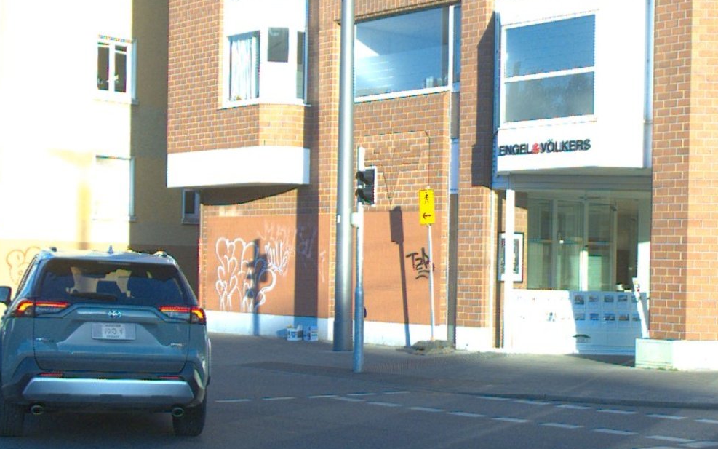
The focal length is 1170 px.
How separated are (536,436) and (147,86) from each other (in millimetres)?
27079

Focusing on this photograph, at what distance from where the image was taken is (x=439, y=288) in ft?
75.5

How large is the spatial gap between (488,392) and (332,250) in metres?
9.70

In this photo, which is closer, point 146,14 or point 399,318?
point 399,318

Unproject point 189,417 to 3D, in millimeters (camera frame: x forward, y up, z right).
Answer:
(10155, -1584, -1458)

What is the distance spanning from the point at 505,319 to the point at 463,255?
1.49 meters

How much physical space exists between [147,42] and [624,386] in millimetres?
23978

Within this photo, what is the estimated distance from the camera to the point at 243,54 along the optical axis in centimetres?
2673

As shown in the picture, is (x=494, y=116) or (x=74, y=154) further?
(x=74, y=154)

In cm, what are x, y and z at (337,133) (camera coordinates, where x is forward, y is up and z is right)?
(2550, 187, -44)

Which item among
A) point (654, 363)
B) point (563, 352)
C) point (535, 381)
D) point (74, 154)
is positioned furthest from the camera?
point (74, 154)

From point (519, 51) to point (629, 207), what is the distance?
367 inches

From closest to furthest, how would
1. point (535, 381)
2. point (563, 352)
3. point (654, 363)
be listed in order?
1. point (535, 381)
2. point (654, 363)
3. point (563, 352)

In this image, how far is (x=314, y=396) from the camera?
589 inches

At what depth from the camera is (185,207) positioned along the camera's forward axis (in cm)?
3713

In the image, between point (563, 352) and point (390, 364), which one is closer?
point (390, 364)

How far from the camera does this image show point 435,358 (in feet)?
67.3

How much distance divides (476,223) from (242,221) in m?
7.34

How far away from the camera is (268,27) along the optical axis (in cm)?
2587

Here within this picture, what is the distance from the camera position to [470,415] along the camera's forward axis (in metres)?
13.2

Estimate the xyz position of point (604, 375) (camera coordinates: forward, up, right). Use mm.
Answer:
(17437, -2153, 3684)

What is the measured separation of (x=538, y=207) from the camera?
28223 millimetres

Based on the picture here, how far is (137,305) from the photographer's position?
32.6 ft
